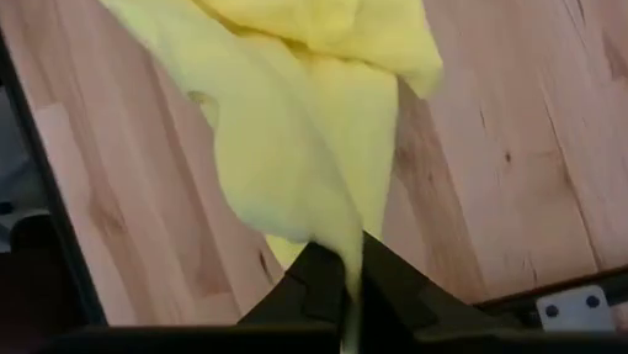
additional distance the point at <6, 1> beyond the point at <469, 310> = 0.313 m
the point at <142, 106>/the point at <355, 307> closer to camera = The point at <355, 307>
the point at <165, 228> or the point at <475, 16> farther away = The point at <165, 228>
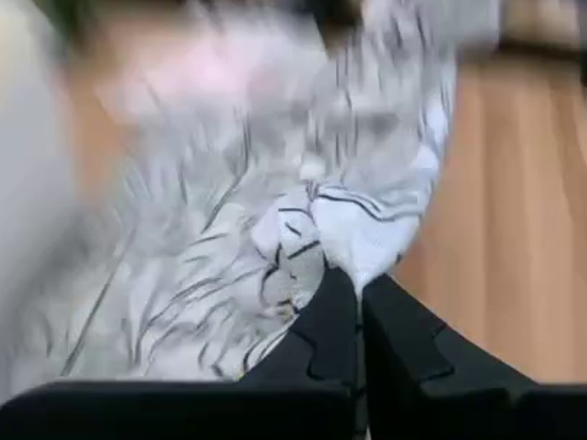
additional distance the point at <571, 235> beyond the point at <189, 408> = 0.433 m
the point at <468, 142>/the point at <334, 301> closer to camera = The point at <334, 301>
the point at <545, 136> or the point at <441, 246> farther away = The point at <545, 136>
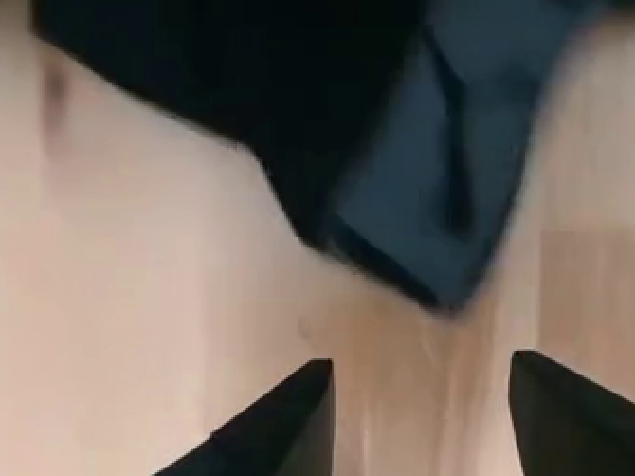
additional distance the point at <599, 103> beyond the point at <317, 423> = 0.052 m
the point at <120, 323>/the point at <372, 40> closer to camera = The point at <372, 40>
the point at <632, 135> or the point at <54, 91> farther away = The point at <54, 91>
